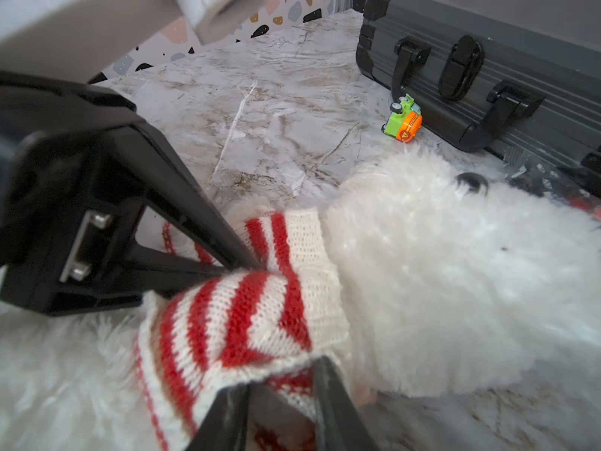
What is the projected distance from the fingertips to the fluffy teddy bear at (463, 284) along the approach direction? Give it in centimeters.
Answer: About 2.2 centimeters.
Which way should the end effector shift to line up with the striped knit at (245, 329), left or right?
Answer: From what I can see, left.
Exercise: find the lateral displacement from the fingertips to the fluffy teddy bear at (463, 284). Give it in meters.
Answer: About 0.079 meters right, I think.
